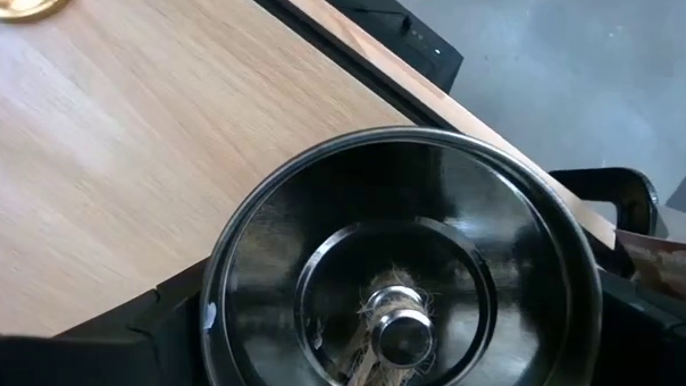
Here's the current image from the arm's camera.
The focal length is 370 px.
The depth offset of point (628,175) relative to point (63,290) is 12.4 centimetres.
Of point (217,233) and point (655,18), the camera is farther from point (655,18).
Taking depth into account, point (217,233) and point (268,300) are 11.1 centimetres apart.
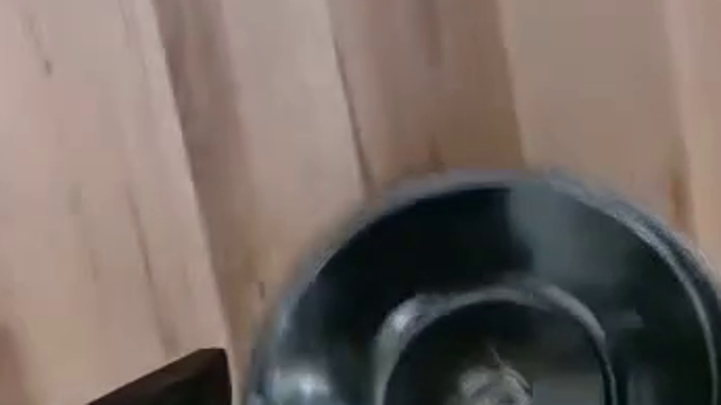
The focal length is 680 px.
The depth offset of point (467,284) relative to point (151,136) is -9.0 centimetres.
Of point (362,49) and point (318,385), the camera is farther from point (362,49).
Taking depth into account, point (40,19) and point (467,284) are 14.4 centimetres apart.
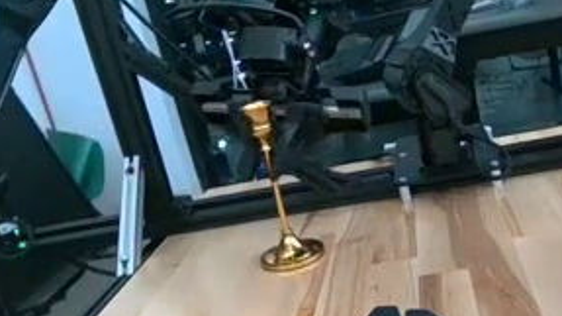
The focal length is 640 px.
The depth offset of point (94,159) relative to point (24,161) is 57.5 centimetres.
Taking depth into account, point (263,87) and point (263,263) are 17.7 centimetres apart.
